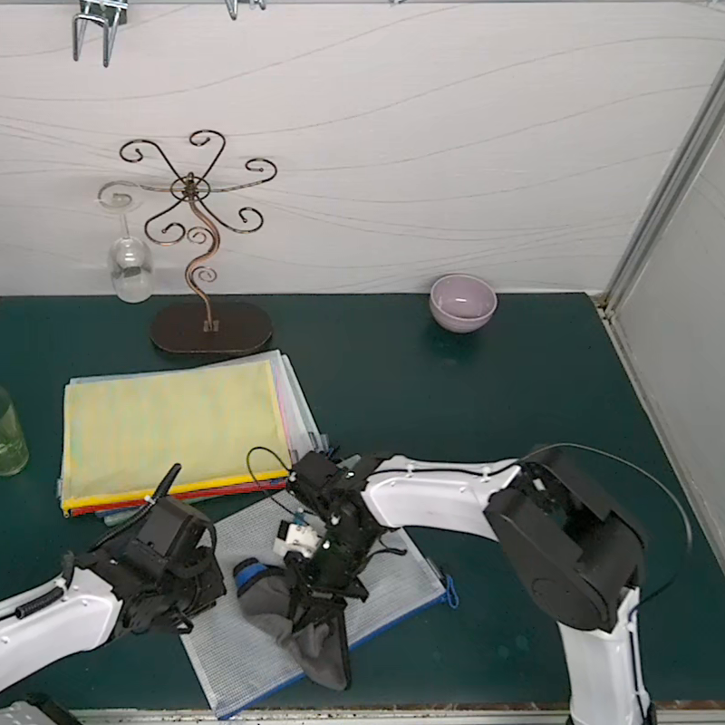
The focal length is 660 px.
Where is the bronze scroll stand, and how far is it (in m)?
(184, 331), 1.180 m
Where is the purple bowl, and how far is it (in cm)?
(460, 303), 120.2 cm
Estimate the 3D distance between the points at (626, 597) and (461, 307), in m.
0.707
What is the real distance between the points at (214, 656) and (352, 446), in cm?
37.4
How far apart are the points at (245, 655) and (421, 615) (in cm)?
23.4
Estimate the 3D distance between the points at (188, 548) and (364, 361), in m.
0.543
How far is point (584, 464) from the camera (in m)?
0.547
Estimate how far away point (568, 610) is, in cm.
52.8
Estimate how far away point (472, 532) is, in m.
0.601
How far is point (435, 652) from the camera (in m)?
0.843
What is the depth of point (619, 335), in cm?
125.9
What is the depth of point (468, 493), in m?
0.583
